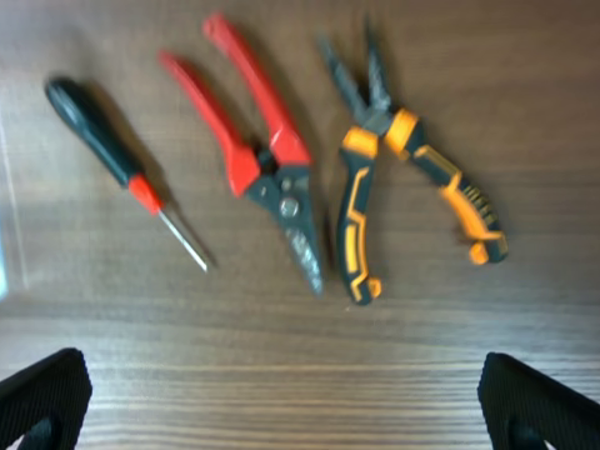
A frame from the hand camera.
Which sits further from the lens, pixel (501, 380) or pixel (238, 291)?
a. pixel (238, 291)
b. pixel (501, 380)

a

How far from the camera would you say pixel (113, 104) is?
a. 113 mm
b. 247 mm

b

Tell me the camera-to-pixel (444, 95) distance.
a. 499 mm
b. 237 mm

b

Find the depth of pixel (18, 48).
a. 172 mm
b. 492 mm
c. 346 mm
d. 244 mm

d

